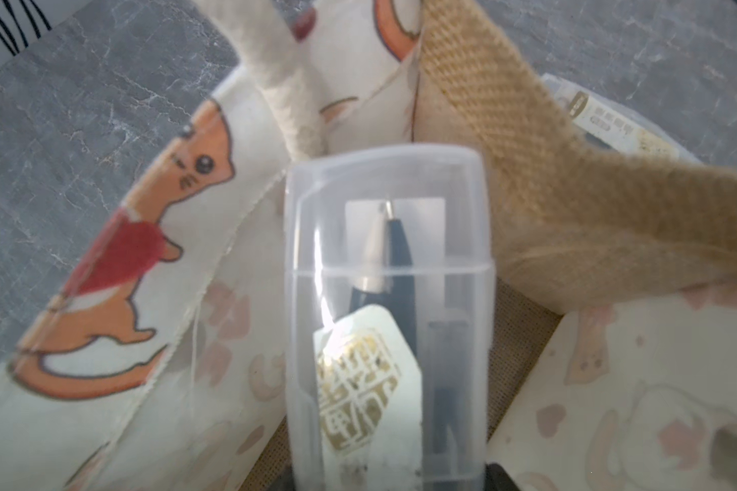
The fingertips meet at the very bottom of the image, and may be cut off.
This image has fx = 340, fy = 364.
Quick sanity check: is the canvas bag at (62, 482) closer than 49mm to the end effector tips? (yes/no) no
